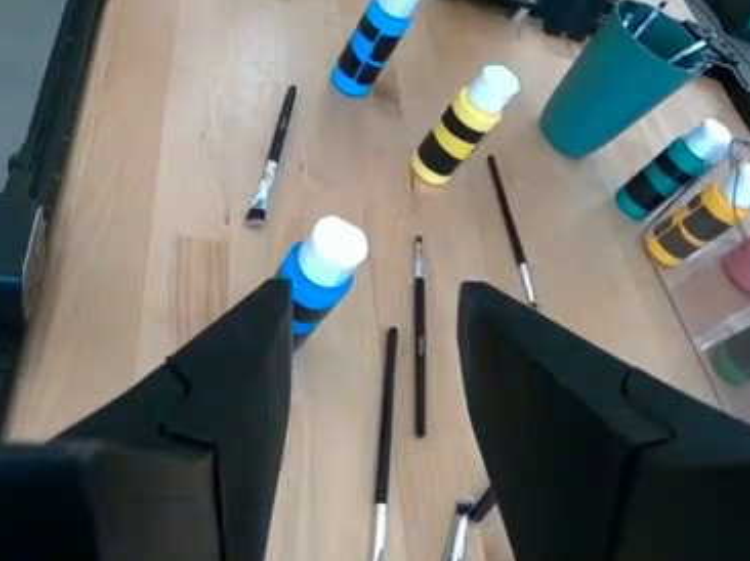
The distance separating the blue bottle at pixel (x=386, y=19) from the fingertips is 39.5cm.
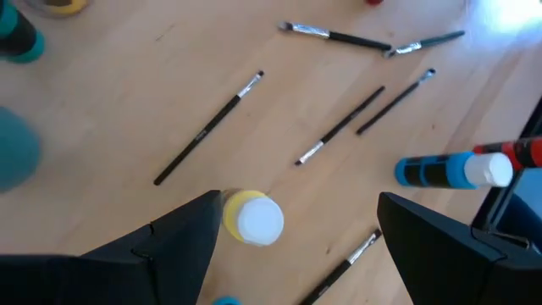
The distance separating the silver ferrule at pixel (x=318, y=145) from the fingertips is 17.2cm.
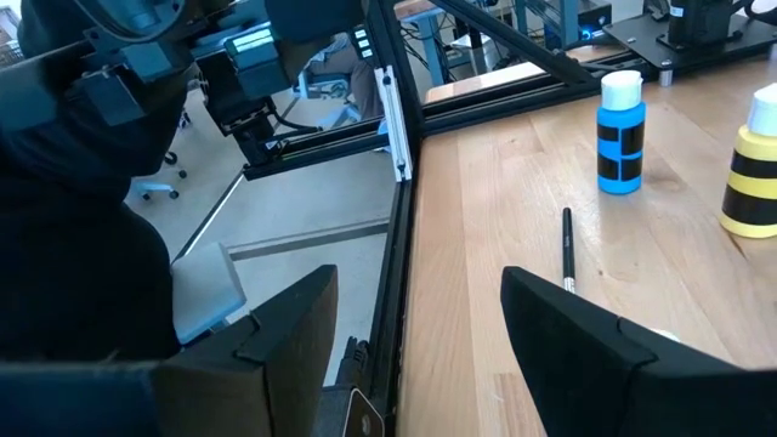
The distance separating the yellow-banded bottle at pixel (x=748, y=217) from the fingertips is 27.4cm.
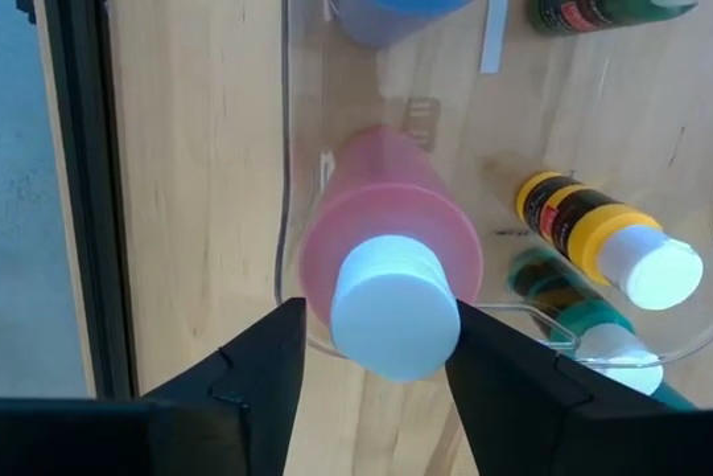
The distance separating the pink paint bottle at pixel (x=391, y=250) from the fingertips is 2.3cm.
